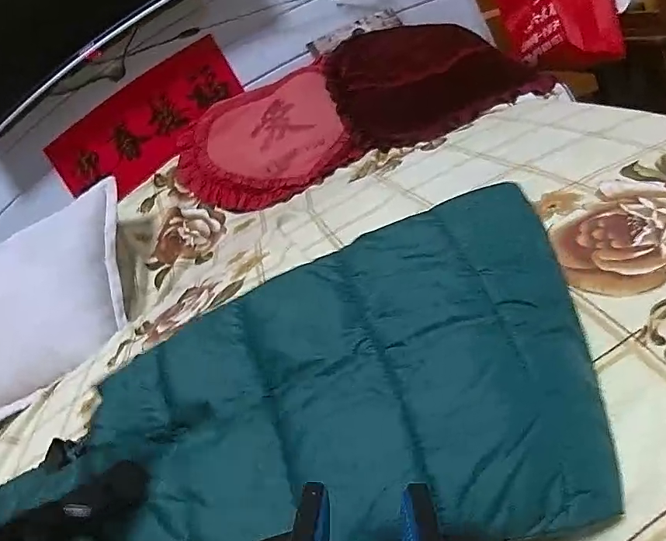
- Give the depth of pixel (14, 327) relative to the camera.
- 746 mm.
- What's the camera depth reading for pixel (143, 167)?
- 1090 mm.
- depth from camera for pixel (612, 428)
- 183 mm.
